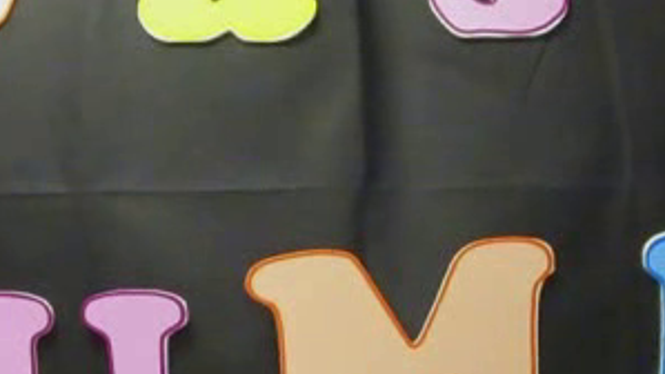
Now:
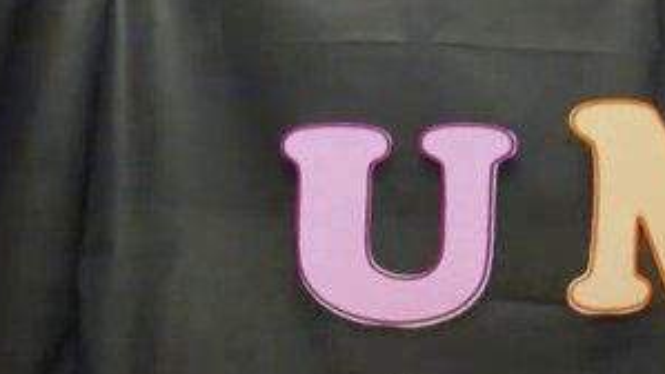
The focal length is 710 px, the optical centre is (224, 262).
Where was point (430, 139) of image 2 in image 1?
[93, 309]
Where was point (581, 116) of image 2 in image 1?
[262, 275]
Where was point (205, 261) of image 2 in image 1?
out of view
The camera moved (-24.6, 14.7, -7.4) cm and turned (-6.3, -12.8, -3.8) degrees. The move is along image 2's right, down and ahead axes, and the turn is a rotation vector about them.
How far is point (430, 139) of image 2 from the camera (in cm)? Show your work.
Match in image 1: (93, 309)
Lens distortion: too large to triangulate
Depth ≈ 89.9 cm
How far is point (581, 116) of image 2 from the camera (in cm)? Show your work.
Match in image 1: (262, 275)
Lens distortion: too large to triangulate
Depth ≈ 82.8 cm
